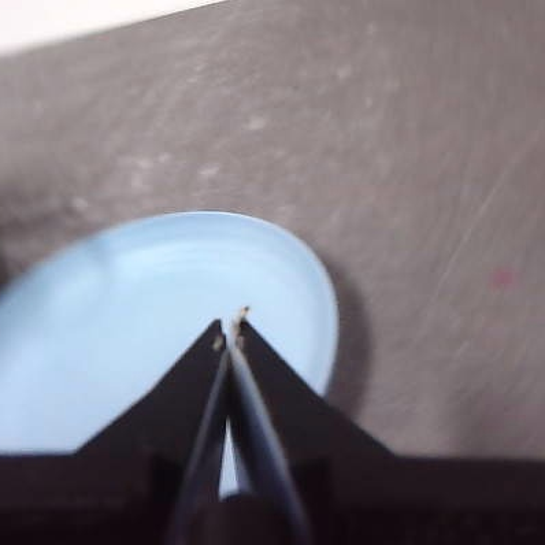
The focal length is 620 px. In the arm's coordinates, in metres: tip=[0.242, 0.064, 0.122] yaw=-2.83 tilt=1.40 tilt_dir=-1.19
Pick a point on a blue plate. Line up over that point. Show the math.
Blue plate: at (86, 330)
Where the gripper would land: below the image
Error right in the image ≈ -0.119 m
Error up in the image ≈ 0.152 m
Image right, in the arm's axes = (cos(yaw), sin(yaw)) = (cos(-2.83), sin(-2.83)) = (-0.952, -0.307)
Image up, in the arm's axes = (-sin(yaw), cos(yaw)) = (0.307, -0.952)
Move = error right · image right + error up · image up = -0.119 · (-0.952, -0.307) + 0.152 · (0.307, -0.952) = (0.160, -0.108) m
New position = tip + move = (0.242, 0.064) + (0.160, -0.108) = (0.402, -0.044) m
Distance to move = √(0.160² + (-0.108)²) = 0.193 m
Lined up before the move (within 0.02 m)? 0.193 ≥ 0.02, so no
